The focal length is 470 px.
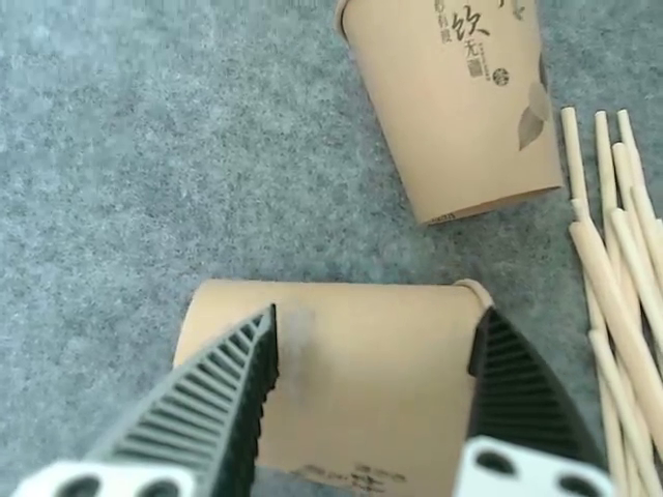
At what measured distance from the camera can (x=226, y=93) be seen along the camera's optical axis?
19.9 cm

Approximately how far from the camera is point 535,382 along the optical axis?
96mm

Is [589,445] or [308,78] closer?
[589,445]

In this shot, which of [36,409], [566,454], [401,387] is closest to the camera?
[566,454]

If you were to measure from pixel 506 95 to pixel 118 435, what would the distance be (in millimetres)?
134

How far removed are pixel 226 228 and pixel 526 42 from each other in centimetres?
12.6

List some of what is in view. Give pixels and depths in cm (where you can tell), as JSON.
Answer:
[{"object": "fallen cup", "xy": [374, 362]}, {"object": "counter", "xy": [125, 155], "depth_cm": 19.1}]

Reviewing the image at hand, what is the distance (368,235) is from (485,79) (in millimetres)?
77

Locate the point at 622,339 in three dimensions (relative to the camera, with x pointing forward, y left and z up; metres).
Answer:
(0.180, -0.114, -0.035)

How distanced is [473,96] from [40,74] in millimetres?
166

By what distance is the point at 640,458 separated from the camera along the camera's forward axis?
17.6 cm

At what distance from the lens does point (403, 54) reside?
0.484ft

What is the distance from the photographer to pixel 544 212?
0.204 metres

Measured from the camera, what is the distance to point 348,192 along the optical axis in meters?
0.199

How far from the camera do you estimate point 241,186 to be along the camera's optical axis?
7.71 inches

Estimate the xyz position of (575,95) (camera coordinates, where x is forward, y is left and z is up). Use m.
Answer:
(0.218, -0.116, 0.070)

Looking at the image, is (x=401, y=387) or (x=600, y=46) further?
(x=600, y=46)

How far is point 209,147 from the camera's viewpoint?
0.195 metres
